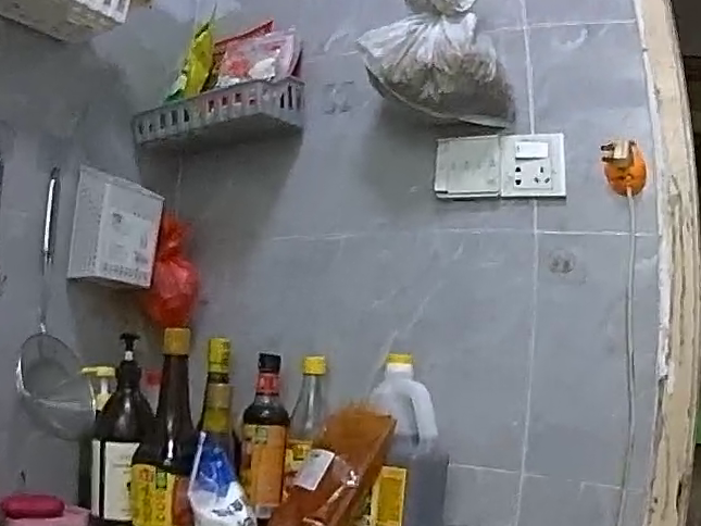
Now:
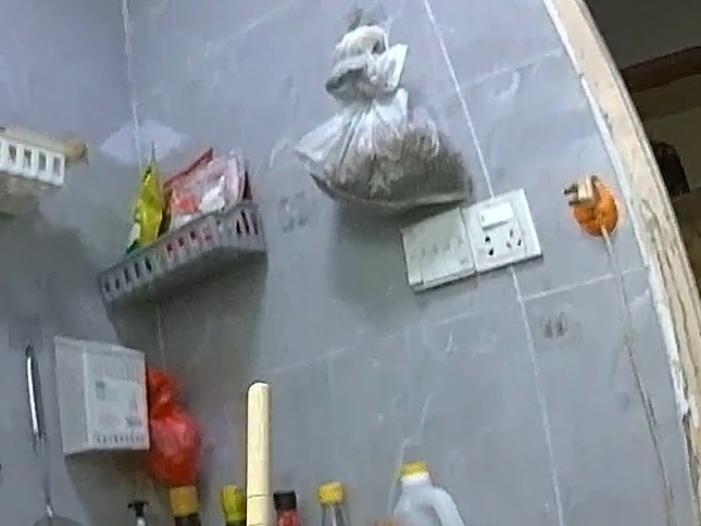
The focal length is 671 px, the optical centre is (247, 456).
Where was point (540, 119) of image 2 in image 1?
[596, 76]
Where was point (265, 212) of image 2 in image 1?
[310, 92]
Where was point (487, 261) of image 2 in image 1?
[512, 188]
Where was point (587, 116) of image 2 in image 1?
[641, 88]
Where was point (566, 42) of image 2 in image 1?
[639, 16]
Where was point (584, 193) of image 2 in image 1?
[619, 154]
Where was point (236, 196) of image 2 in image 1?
[286, 70]
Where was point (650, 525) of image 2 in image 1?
[606, 468]
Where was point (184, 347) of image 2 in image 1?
[198, 200]
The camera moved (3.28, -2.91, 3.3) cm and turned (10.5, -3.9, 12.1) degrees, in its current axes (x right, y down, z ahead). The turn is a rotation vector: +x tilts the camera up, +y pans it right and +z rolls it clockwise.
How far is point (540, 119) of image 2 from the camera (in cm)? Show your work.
Same point in image 1: (596, 76)
Lens distortion: too large to triangulate
Depth by eye ≈ 68.1 cm
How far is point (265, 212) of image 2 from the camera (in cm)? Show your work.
Same point in image 1: (310, 92)
Lens distortion: too large to triangulate
Depth by eye ≈ 94.7 cm
